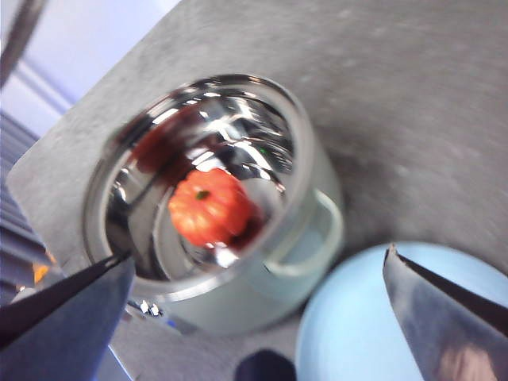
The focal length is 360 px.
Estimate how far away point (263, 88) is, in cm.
35.2
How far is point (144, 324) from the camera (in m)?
0.42
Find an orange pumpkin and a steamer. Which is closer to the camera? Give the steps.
Orange pumpkin: at (207, 208), depth ~ 33.8 cm
Steamer: at (314, 230), depth ~ 28.5 cm
Depths: 28.5 < 33.8
Closer to the camera: steamer
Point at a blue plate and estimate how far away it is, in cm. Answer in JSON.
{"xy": [357, 333], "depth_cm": 32.8}
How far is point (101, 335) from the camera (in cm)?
10.2
